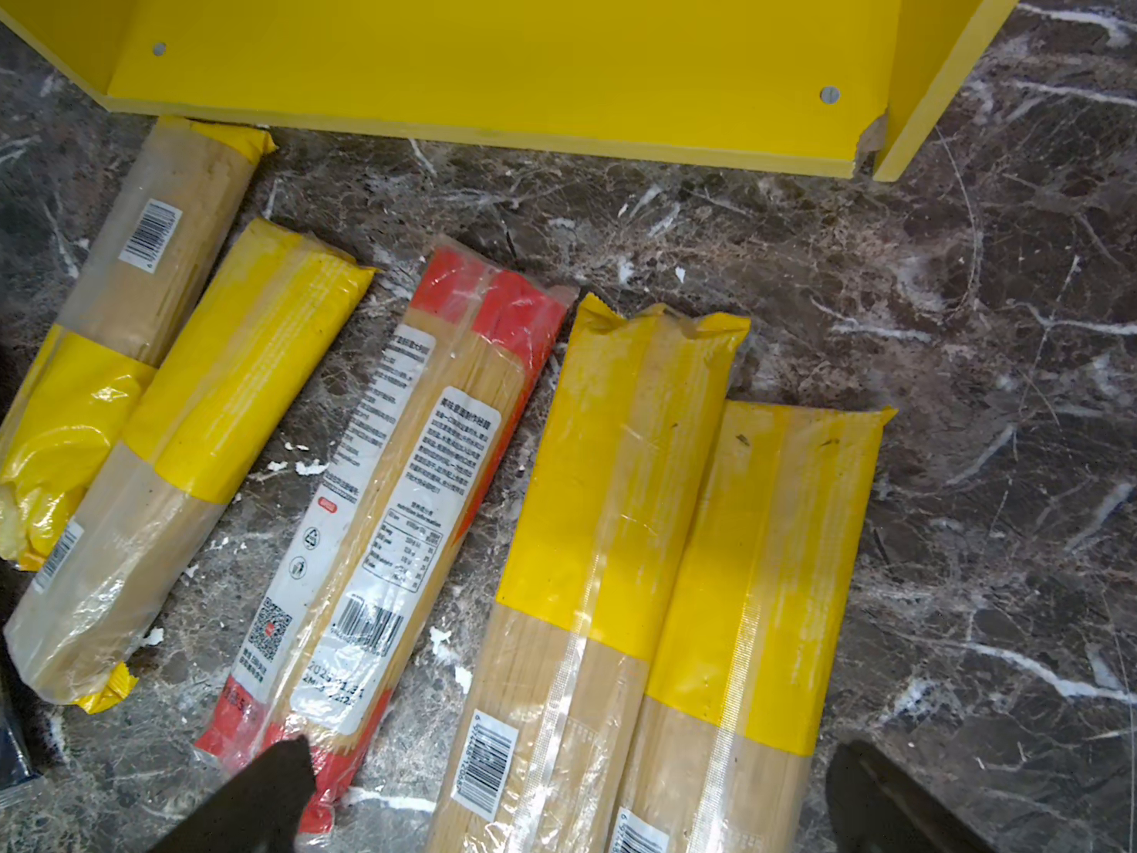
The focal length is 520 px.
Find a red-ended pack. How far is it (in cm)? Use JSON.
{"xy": [396, 502], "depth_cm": 25.3}
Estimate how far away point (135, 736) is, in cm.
28.8
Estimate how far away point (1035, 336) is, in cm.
25.8
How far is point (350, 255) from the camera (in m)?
0.302
